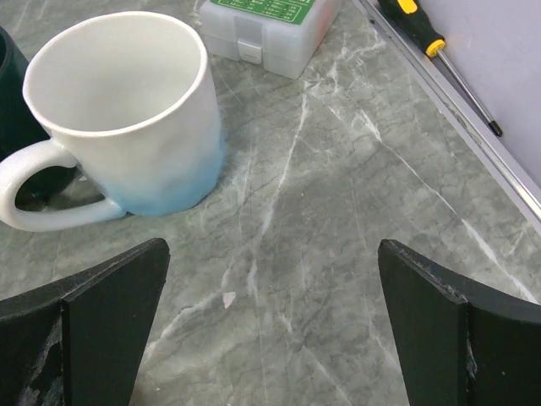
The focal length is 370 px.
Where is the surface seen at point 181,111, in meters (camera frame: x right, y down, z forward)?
(-0.041, -0.042, 0.170)

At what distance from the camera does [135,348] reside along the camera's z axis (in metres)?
0.122

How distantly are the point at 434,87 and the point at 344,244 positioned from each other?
16.6cm

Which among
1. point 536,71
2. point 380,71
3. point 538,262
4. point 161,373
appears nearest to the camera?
point 161,373

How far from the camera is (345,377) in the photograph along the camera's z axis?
0.189 metres

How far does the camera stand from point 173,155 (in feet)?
0.613

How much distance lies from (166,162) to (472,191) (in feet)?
0.649

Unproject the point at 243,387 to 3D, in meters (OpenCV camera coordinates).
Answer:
(-0.014, 0.095, 0.189)

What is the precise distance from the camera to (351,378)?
18.9 centimetres

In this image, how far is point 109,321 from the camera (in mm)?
105

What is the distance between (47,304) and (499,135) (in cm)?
33.0

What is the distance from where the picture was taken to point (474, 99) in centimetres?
30.3

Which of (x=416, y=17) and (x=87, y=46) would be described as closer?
(x=87, y=46)

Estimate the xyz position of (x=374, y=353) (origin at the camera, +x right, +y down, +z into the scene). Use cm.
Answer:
(5.6, 8.1, 19.4)

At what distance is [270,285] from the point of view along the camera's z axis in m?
0.215

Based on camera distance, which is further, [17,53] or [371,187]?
[371,187]

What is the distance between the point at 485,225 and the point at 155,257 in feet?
0.665

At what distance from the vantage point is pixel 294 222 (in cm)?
23.5

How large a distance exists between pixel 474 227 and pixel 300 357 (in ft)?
0.448

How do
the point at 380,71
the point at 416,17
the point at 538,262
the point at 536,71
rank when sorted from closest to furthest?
the point at 538,262, the point at 536,71, the point at 380,71, the point at 416,17

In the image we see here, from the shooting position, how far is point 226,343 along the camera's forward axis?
0.656 feet

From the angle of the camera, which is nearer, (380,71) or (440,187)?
(440,187)

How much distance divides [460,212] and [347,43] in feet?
0.588
